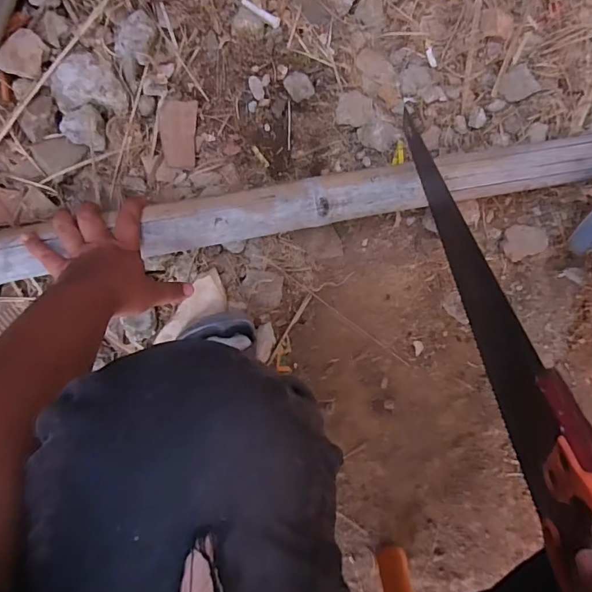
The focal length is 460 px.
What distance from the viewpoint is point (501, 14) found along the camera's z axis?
604mm

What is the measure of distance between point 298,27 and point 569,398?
55.0cm

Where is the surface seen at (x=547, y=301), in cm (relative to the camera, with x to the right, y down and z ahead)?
(37.0, 0.5, 67.2)

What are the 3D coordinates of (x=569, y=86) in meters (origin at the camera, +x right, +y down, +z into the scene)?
(0.388, -0.299, 0.612)

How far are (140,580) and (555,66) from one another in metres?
0.74

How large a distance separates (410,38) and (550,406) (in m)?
0.54

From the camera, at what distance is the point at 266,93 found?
629 millimetres

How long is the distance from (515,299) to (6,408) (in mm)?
625

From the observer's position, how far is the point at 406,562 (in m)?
0.71

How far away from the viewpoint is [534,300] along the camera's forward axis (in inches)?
26.45

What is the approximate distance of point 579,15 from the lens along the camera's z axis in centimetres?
61.2

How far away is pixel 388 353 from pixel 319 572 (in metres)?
0.42

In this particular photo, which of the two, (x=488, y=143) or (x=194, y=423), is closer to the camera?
(x=194, y=423)

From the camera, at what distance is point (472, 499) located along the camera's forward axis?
0.71 metres

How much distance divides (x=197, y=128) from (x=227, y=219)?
0.596 feet

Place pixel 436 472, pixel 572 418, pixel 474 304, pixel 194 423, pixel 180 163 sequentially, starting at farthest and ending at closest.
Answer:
pixel 436 472, pixel 180 163, pixel 474 304, pixel 572 418, pixel 194 423

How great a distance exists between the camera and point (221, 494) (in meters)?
0.23

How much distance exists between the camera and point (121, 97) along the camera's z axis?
1.897ft

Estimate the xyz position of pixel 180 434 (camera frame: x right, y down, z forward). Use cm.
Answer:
(-5.4, 6.4, 23.0)

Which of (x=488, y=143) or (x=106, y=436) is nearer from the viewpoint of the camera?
(x=106, y=436)

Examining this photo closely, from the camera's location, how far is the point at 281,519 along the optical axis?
0.802 ft

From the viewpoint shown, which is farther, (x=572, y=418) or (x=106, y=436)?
(x=572, y=418)

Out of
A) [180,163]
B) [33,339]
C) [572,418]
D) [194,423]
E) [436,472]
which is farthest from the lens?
[436,472]
